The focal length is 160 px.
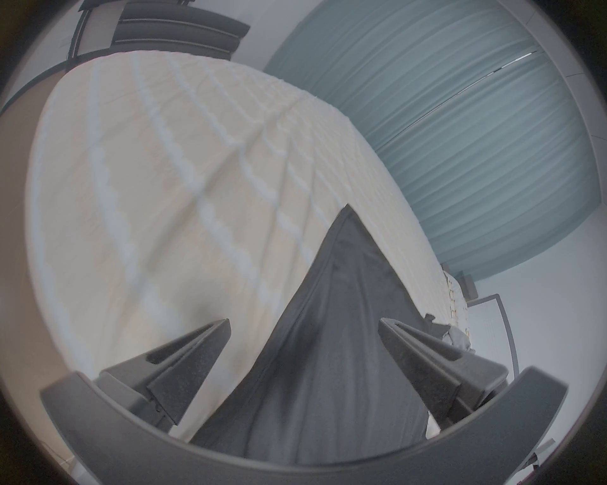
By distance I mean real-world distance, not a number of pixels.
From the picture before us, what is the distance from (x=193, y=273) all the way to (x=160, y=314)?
0.04 m

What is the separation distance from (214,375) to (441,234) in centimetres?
186.8

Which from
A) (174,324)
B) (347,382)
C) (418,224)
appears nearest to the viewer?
(174,324)

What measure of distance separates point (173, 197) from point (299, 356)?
0.598 feet

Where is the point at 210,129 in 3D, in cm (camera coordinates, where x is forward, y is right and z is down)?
(16.7, -11.9, -14.6)

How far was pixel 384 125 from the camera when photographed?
112.8cm

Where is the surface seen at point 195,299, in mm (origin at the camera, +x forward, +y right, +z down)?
(105, -79, 42)

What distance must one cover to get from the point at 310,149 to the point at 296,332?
0.34 m

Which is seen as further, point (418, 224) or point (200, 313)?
point (418, 224)

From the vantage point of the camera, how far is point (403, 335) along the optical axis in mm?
67

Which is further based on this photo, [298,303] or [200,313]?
[298,303]

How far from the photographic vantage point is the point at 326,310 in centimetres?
17.5

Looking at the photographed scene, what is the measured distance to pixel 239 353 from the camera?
0.356 ft

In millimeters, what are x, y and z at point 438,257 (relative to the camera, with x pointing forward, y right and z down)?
(1416, 1417, 152)

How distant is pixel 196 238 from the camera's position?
0.12 m

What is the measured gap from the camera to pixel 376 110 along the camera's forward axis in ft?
3.59

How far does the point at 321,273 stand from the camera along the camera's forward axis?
19.4cm

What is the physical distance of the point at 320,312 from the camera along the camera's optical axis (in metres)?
0.17

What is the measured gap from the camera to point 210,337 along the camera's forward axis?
7.2 centimetres

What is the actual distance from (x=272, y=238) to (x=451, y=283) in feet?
5.22

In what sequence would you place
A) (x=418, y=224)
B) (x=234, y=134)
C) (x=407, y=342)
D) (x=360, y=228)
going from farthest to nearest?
(x=418, y=224), (x=360, y=228), (x=234, y=134), (x=407, y=342)

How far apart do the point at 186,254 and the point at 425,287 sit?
700 millimetres
